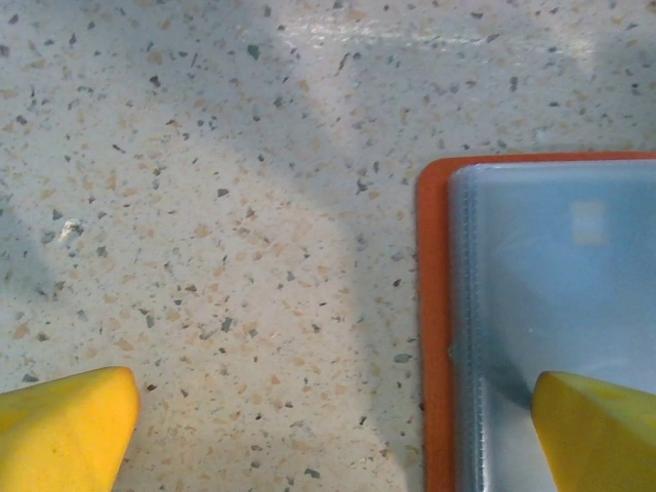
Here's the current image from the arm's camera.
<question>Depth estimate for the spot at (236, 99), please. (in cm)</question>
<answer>11 cm</answer>
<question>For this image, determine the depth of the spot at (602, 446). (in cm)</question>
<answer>7 cm</answer>
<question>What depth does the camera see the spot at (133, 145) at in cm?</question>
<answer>11 cm</answer>
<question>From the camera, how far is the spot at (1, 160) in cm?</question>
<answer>11 cm</answer>
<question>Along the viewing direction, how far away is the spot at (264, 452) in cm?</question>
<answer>10 cm</answer>
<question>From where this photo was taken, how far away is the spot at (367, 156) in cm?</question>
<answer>11 cm</answer>
